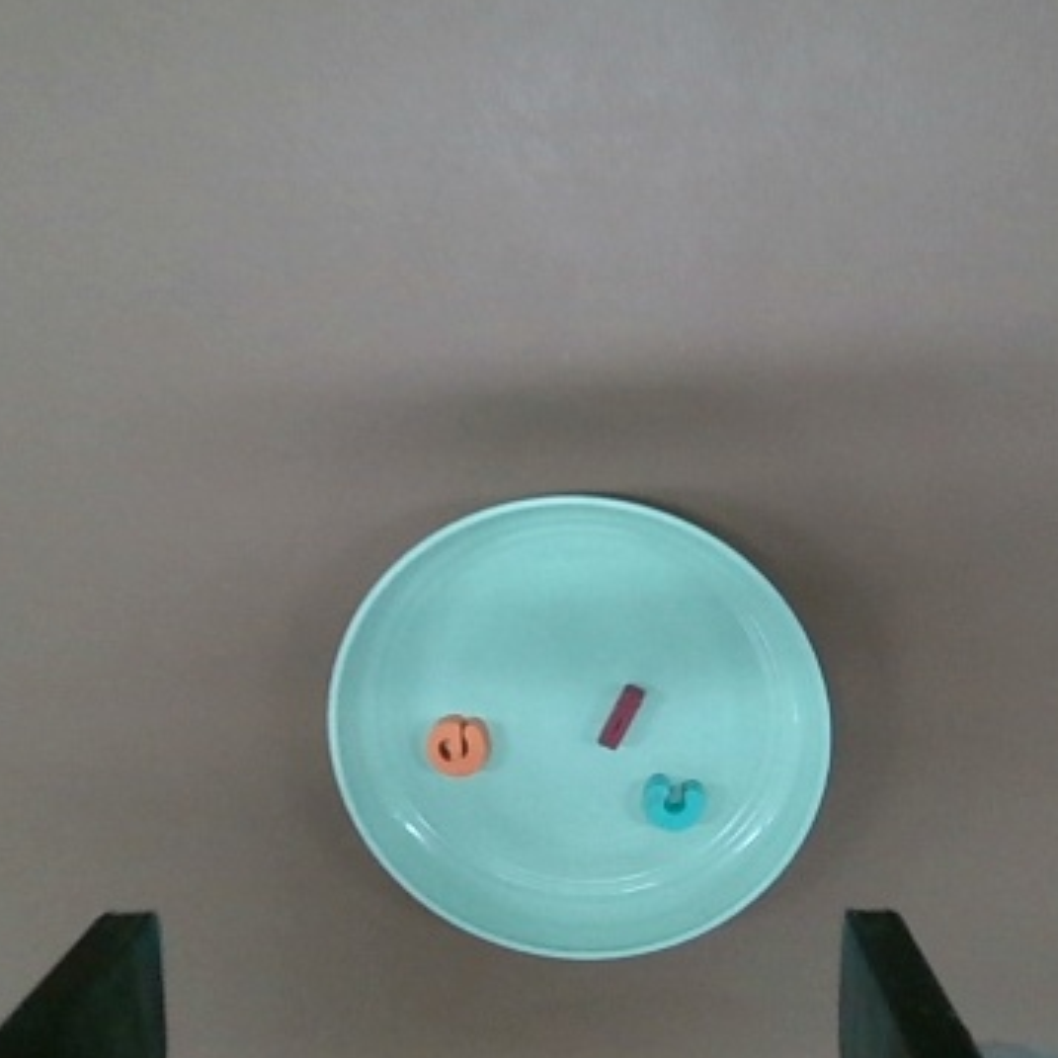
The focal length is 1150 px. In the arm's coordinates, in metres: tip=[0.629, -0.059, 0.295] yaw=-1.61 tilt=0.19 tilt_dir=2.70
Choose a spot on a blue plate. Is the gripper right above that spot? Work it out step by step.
Blue plate: at (531, 609)
Going straight down, the gripper lands at: (606, 466)
Gap right in the image ≈ -0.030 m
Gap up in the image ≈ -0.057 m
Image right, in the arm's axes = (cos(yaw), sin(yaw)) = (cos(-1.61), sin(-1.61)) = (-0.039, -0.999)
Image up, in the arm's axes = (-sin(yaw), cos(yaw)) = (0.999, -0.039)
Move = gap right * image right + gap up * image up = -0.030 * (-0.039, -0.999) + (-0.057) * (0.999, -0.039) = (-0.056, 0.032) m
Target = tip + move = (0.629, -0.059) + (-0.056, 0.032) = (0.573, -0.027) m
Length of the move = sqrt((-0.056)^2 + 0.032^2) = 0.064 m
Lined up (within 0.02 m)? 0.064 >= 0.02, so no
